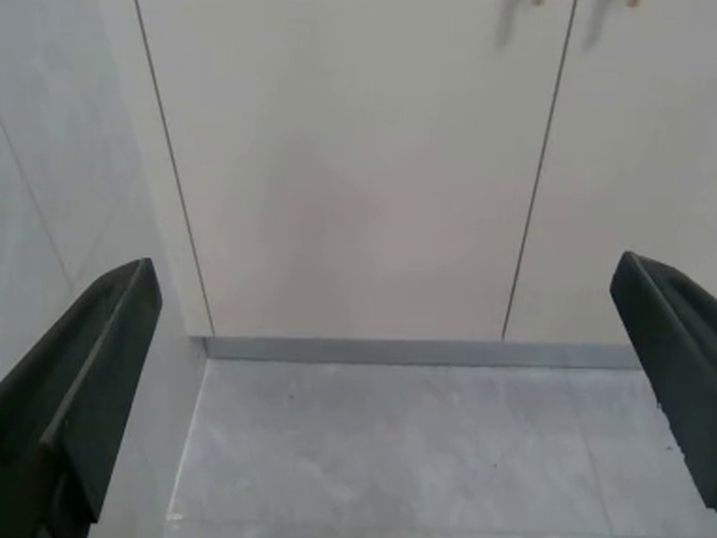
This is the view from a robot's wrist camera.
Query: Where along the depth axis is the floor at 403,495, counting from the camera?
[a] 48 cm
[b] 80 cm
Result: b
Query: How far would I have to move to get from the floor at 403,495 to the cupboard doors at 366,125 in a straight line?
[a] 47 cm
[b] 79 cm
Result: a
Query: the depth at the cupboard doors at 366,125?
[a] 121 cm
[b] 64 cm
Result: b
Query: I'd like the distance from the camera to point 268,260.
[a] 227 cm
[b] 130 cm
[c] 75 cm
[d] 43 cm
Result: c
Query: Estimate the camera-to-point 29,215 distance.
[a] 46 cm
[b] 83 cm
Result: a
